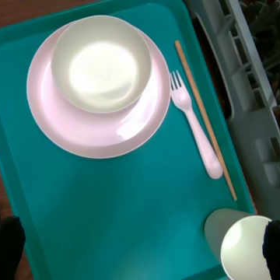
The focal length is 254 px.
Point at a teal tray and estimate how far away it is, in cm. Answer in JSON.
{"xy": [89, 210], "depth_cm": 34.0}
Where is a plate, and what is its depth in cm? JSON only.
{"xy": [89, 133], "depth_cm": 33.9}
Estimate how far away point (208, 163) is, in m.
0.348
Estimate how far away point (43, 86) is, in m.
0.332
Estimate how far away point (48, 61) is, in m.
0.332
